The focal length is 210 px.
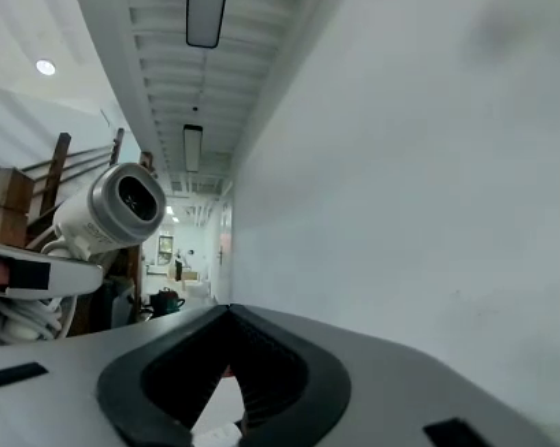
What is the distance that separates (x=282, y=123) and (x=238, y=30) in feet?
2.52

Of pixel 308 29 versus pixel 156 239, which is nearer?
pixel 308 29

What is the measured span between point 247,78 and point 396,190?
166.0cm

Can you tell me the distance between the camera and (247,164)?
83.43 inches

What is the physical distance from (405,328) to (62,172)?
3764 mm

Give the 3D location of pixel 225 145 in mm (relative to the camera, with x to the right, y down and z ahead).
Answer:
(-748, -1110, 2720)

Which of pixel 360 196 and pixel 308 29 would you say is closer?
pixel 360 196

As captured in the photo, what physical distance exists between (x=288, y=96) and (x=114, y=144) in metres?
4.27

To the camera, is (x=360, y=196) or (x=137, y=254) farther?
(x=137, y=254)

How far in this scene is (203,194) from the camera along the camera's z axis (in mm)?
3423

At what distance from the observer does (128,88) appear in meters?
1.18

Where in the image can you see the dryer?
(110, 209)

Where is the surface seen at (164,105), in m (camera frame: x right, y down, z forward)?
(-1.172, -1.259, 1.746)

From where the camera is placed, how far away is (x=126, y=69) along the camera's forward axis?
100.1 centimetres

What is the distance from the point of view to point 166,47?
107.9cm

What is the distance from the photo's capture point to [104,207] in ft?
0.37

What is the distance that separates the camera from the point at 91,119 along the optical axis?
2.45m

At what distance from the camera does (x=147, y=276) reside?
3.51 metres
